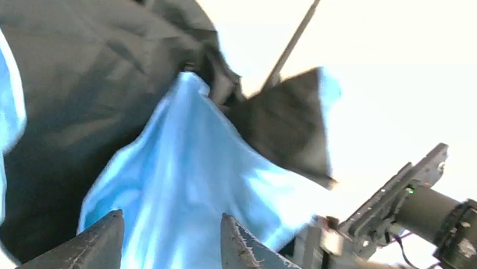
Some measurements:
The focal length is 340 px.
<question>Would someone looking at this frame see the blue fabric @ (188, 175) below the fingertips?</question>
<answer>no</answer>
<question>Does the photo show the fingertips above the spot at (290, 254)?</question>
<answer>yes</answer>
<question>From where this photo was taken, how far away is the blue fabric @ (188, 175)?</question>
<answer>17.2 cm</answer>
